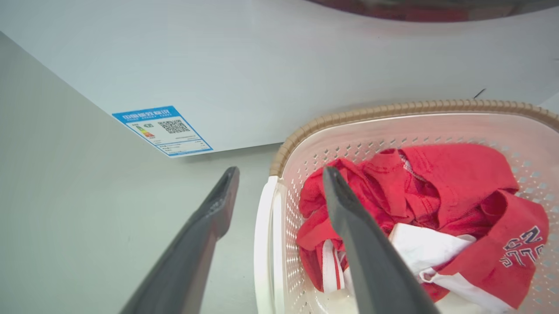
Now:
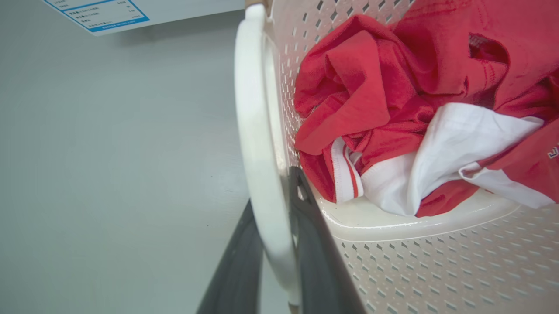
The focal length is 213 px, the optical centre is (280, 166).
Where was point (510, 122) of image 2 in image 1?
[450, 238]
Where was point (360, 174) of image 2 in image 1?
[343, 269]
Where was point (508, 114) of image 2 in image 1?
[448, 232]
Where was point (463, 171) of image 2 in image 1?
[424, 274]
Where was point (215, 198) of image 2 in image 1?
[229, 276]
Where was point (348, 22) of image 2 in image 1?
[335, 162]
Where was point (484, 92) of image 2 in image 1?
[429, 215]
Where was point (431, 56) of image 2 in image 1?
[383, 192]
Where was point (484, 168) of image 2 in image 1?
[437, 273]
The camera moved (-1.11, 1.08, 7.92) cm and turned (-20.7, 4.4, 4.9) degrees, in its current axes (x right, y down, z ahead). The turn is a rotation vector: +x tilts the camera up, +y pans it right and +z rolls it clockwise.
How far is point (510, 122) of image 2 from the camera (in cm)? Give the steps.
Same point in image 1: (450, 238)
Lens distortion: too large to triangulate
Depth by eye: about 13.7 cm
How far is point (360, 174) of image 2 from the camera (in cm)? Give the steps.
Same point in image 1: (343, 269)
Lens distortion: small
Corrected for the turn = (343, 269) rotated by (20.7, -4.4, -4.9) degrees = (325, 180)
Disparity in x = 325 - 360 = -35 px
Pixels from centre = 325 - 280 = 45 px
Depth = (focal length * move right - pixels from centre * move ahead) / disparity = (213 * (-1.11) - 45 * 7.92) / (-35) = (-236.43 - 356.4) / (-35) = -592.83 / (-35) = 16.9 cm
